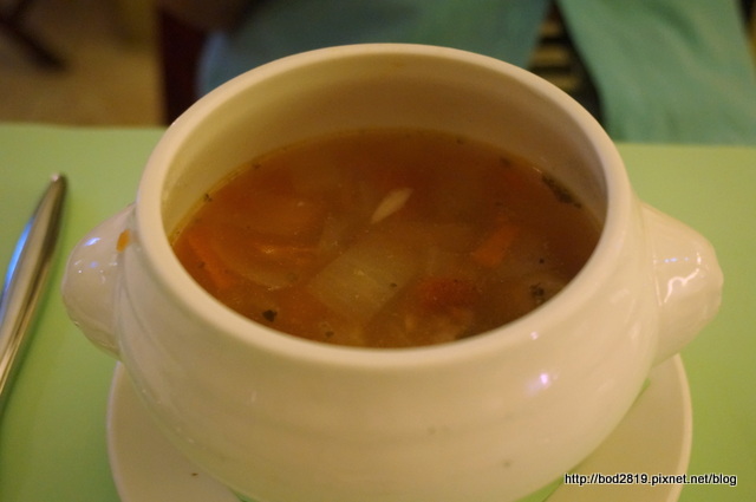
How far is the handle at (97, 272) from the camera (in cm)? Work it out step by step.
Opposite edges: (129, 206), (116, 357)
True size ≈ 3.9 cm
Size in the image = √((129 - 116)² + (357 - 206)²) = 152 px
Focal length ≈ 960 px
Distance from the camera = focal length × true size / size in the image = 960 × 3.9 / 152 = 24.6 cm
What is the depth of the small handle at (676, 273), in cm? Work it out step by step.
Opposite edges: (645, 203), (659, 362)
True size ≈ 4.1 cm
Size in the image = √((659 - 645)² + (362 - 203)²) = 160 px
Distance from the camera = focal length × true size / size in the image = 960 × 4.1 / 160 = 24.6 cm
